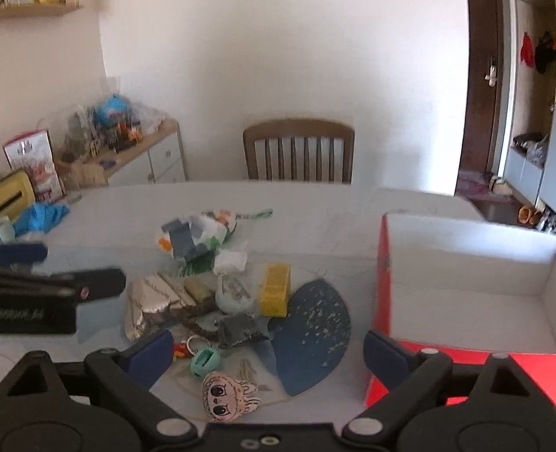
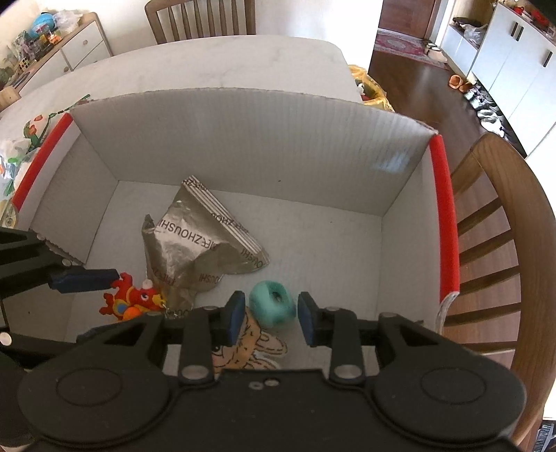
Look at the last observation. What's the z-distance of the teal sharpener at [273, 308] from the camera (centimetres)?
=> Around 17.0 cm
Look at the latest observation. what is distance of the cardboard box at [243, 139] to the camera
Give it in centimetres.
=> Around 16.9 cm
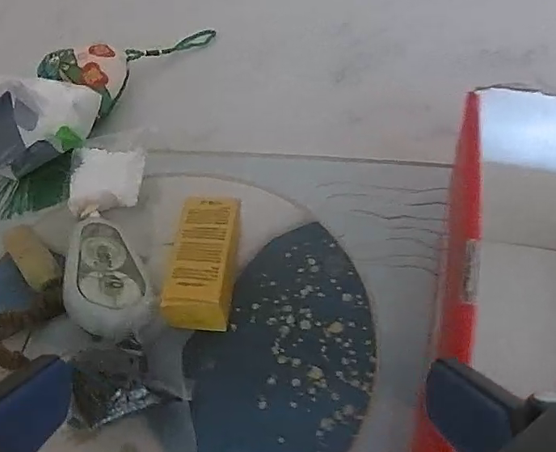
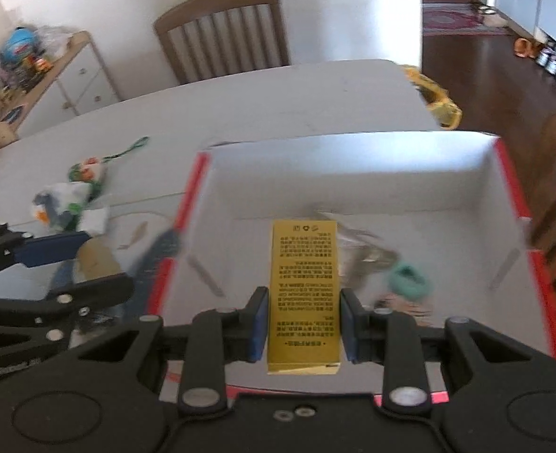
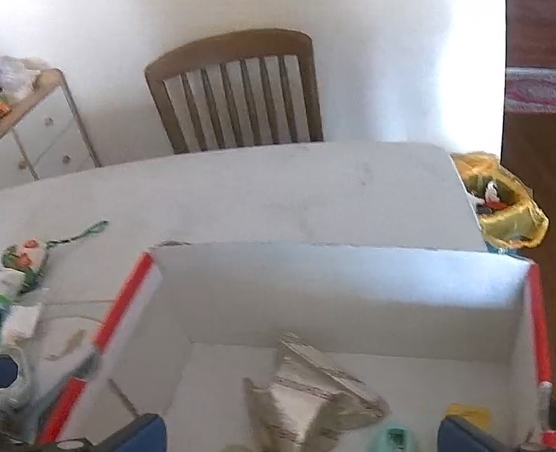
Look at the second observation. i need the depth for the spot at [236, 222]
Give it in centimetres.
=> Around 20.2 cm
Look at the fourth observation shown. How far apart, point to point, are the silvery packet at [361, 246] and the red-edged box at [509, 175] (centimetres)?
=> Around 14.9 cm
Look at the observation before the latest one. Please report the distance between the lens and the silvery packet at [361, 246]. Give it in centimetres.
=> Around 31.0 cm
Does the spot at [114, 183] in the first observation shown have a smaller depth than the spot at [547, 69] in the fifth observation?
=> Yes
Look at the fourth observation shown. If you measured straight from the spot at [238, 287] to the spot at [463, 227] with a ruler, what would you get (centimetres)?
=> Around 24.2 cm
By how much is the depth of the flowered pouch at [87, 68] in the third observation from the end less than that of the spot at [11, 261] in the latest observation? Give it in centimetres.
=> 11.2 cm
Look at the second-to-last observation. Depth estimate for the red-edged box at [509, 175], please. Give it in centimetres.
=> Around 25.2 cm
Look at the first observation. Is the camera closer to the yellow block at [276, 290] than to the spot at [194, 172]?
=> Yes
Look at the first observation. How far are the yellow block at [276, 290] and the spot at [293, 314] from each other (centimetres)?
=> Around 4.0 cm
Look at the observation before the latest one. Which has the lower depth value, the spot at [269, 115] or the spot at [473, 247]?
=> The spot at [473, 247]
